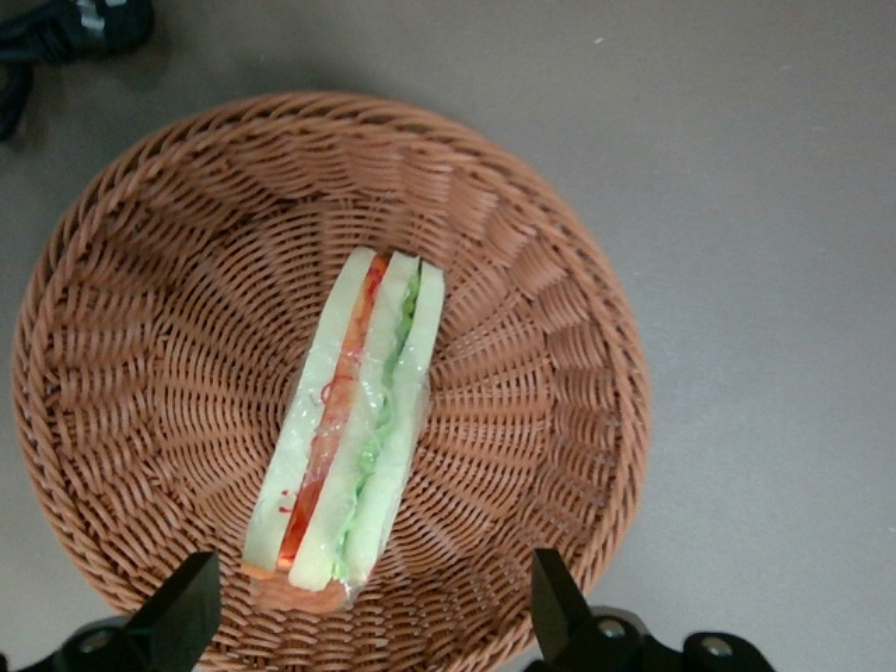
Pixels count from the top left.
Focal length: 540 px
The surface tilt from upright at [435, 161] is 27°.
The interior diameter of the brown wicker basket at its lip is 26.4 centimetres.
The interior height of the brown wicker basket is 4.4 centimetres.
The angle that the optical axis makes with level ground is 79°.
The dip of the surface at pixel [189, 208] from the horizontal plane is 63°.
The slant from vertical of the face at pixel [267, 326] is 82°.
